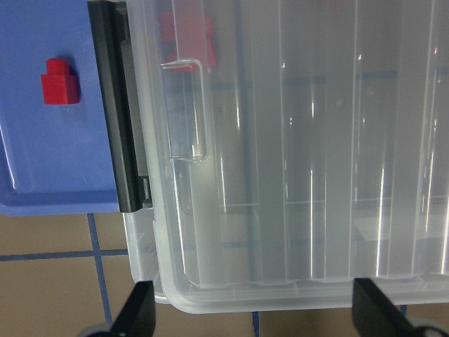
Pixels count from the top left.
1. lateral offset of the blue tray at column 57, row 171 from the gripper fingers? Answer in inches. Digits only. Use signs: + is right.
-10.1
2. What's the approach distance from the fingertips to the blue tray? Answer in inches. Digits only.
12.0
